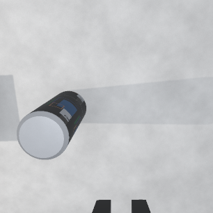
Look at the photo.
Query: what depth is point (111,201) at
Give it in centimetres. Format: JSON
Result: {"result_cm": 39}
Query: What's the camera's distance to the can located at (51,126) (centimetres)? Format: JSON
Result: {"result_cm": 23}
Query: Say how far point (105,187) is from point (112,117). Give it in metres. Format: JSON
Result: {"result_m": 0.13}
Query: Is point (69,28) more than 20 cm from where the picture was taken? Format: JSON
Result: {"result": true}
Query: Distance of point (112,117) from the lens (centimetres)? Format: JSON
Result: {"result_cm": 36}
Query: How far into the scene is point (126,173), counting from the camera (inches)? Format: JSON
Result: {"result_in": 15}
